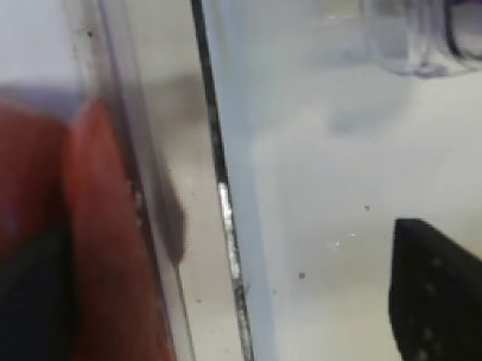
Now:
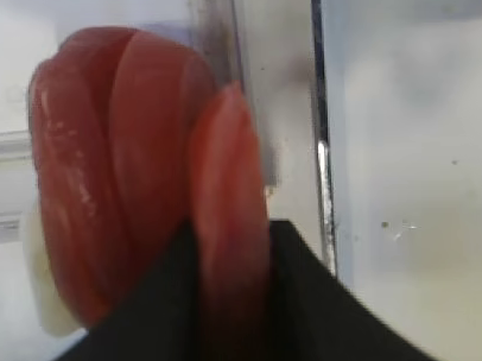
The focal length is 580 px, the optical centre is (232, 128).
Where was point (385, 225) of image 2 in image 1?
[302, 275]
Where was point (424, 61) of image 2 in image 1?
[328, 105]
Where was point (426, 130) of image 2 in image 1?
[336, 175]
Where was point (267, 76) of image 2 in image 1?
[167, 129]
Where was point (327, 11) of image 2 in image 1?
[224, 59]
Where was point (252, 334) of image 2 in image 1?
moved
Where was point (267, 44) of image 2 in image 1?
[164, 96]
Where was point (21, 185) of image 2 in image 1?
out of view
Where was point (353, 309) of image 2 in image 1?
on the gripper
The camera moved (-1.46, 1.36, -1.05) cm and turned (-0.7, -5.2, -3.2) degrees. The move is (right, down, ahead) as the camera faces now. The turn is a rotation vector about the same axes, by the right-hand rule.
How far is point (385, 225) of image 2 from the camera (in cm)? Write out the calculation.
In image 1: (302, 275)
Lens distortion: small
With the camera's turn undone = (302, 275) rotated by (0.7, 5.2, 3.2) degrees = (348, 275)
Shift in y = 275 − 225 = 50 px
Pixels from centre = 275 − 128 = 147 px
Depth = (focal length × move down − pixels from centre × move ahead) / shift = (580 × 1.36 − 147 × (-1.05)) / 50 = (788.8 − (-154.35)) / 50 = 943.15 / 50 = 18.9 cm
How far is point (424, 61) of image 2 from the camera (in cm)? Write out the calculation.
In image 1: (328, 105)
Lens distortion: small
With the camera's turn undone = (328, 105) rotated by (0.7, 5.2, 3.2) degrees = (384, 104)
Shift in y = 104 − 61 = 43 px
Pixels from centre = 104 − 128 = -24 px
Depth = (focal length × move down − pixels from centre × move ahead) / shift = (580 × 1.36 − (-24) × (-1.05)) / 43 = (788.8 − 25.2) / 43 = 763.6 / 43 = 17.8 cm
